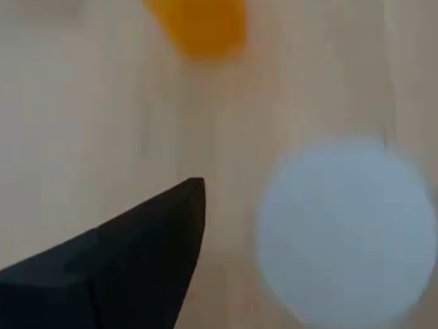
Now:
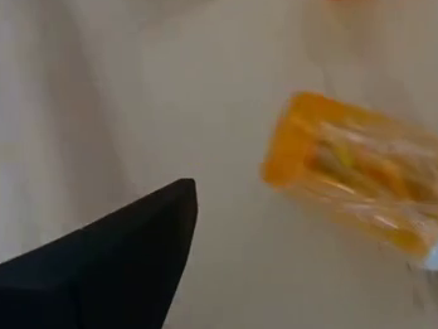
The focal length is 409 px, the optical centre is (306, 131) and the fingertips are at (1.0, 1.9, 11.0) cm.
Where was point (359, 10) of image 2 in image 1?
[214, 73]
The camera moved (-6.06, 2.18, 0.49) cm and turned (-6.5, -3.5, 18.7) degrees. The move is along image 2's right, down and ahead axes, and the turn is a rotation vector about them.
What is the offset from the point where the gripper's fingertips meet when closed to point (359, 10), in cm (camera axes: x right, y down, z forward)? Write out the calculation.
In image 1: (214, 73)
Lens distortion: small
Corrected for the turn = (214, 73) rotated by (6.5, 3.5, -18.7) degrees = (217, 56)
Disparity in x = 217 - 359 = -142 px
Pixels from centre = 217 - 306 = -89 px
Depth = (focal length * move right - pixels from centre * move ahead) / disparity = (409 * (-6.06) - (-89) * 0.49) / (-142) = (-2478.54 - (-43.61)) / (-142) = -2434.93 / (-142) = 17.1 cm
Right of the camera = (x - centre x) * depth / focal length = (359 - 306) * 17.1 / 409 = 2.2 cm
Down from the camera = (y - centre y) * depth / focal length = (10 - 131) * 17.1 / 409 = -5.1 cm
Offset = (right, down, depth) - fingertips = (2.2, -5.1, 17.1) - (1.0, 1.9, 11.0) = (1.2, -7.0, 6.1) cm
Between the fingers? no
